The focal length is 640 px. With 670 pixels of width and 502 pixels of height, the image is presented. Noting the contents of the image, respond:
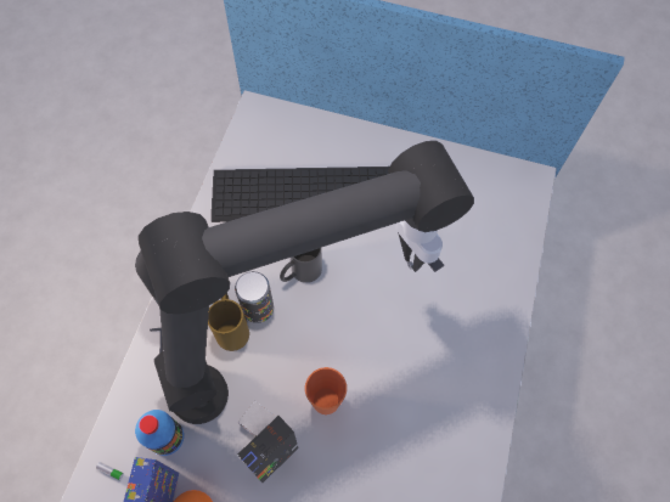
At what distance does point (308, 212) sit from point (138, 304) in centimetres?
136.8

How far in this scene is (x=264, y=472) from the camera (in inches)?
44.04

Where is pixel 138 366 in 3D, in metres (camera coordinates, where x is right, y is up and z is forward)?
(-0.389, -0.228, 1.285)

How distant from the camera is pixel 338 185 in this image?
4.752 feet

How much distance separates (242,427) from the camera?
123.4 cm

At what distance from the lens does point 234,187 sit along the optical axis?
1.443 meters

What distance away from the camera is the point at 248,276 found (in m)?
1.237

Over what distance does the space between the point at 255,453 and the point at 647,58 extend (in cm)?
223.0

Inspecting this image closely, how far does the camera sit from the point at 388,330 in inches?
52.01

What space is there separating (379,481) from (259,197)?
64.8 centimetres

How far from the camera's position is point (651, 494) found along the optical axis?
178.1cm

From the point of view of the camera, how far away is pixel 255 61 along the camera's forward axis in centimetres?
147.1

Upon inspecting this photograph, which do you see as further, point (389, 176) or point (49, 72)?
point (49, 72)

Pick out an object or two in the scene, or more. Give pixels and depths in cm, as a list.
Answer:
- mug (225,321): 132.0 cm
- box (150,490): 102.7 cm
- cup (326,389): 126.4 cm
- bottle (159,433): 111.8 cm

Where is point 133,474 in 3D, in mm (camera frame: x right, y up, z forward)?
(-319, -354, 1028)

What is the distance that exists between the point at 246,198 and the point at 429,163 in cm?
68.0

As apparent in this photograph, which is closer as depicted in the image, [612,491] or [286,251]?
[286,251]
